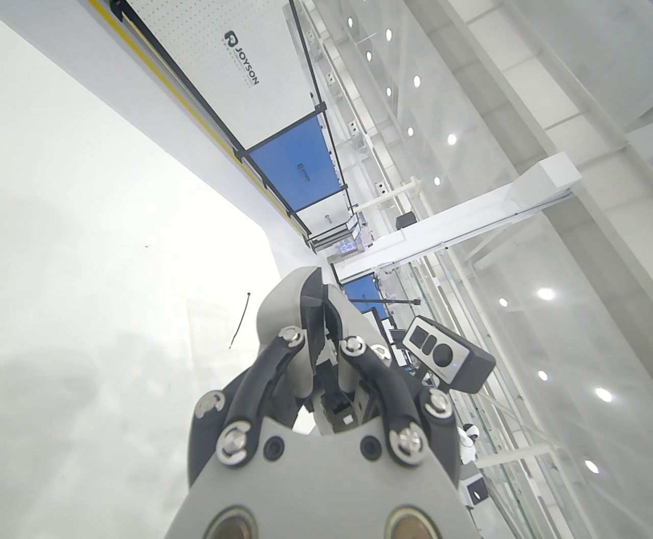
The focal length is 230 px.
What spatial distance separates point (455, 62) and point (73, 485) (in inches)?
181.01

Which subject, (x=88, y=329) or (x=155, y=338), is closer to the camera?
(x=88, y=329)

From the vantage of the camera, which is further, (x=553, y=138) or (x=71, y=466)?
(x=553, y=138)

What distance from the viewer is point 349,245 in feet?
10.573

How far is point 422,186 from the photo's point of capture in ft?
13.410

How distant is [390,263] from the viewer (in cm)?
300.1

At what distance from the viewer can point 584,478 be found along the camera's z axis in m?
2.912

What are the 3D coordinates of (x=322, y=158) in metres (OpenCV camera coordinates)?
(0.023, -1.023, 1.999)

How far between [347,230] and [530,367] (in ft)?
10.906

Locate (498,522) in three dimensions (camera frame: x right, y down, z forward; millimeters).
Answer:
(2656, 3679, 3360)

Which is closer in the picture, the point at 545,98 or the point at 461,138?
the point at 545,98

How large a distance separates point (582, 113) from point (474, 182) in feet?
3.599

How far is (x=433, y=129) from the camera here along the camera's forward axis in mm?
3554

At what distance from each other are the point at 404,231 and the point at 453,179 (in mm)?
1467

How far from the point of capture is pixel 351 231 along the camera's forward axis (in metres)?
3.026

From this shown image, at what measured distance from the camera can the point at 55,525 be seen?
0.499ft

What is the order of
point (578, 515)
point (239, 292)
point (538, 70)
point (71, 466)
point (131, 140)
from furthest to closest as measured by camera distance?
point (578, 515) → point (538, 70) → point (239, 292) → point (131, 140) → point (71, 466)

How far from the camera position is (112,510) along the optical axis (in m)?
0.180

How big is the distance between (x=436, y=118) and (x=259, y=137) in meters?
3.130

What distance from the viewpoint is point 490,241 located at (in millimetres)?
3325

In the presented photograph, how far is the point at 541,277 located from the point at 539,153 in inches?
56.93

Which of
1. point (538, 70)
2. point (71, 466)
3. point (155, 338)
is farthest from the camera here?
point (538, 70)

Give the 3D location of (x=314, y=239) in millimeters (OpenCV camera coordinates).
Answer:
(-76, -476, 3107)
